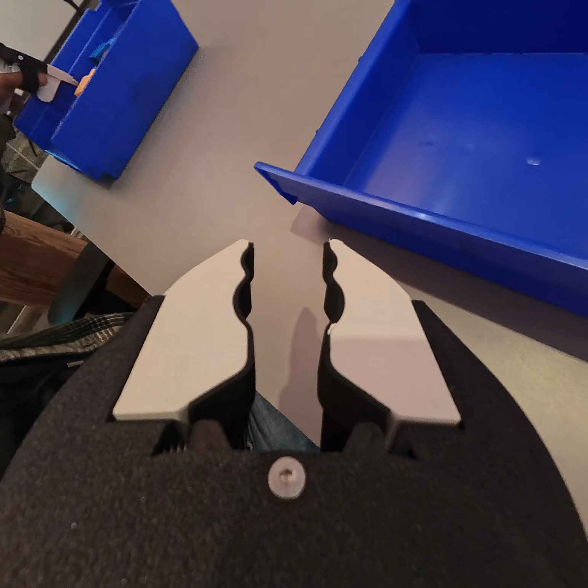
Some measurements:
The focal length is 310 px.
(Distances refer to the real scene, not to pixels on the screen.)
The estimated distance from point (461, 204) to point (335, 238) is 101 mm.
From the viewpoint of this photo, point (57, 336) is 374 mm away.
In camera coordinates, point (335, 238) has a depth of 272 mm.
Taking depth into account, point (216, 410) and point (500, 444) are 57 mm apart.
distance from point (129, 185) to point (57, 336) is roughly 237 mm
